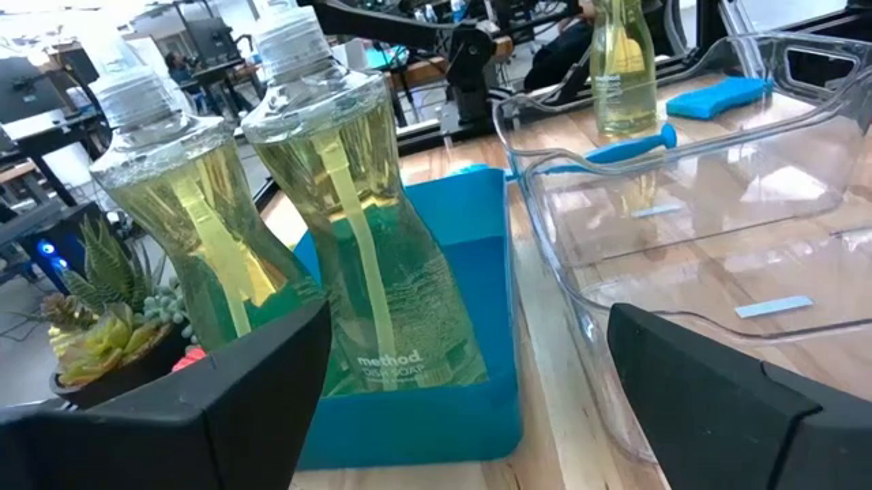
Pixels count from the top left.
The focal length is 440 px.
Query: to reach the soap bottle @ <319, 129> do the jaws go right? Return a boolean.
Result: false
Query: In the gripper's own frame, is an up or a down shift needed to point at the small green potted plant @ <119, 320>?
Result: down
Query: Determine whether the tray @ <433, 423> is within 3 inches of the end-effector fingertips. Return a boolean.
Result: false
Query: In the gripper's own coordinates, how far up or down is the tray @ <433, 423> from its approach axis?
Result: 11.0 centimeters down
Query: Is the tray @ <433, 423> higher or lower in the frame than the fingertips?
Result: lower
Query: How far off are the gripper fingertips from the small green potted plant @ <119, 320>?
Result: 34.3 centimeters
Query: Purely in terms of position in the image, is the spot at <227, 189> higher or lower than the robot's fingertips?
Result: higher
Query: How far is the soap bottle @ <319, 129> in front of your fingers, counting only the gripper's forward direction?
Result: 7.6 centimeters
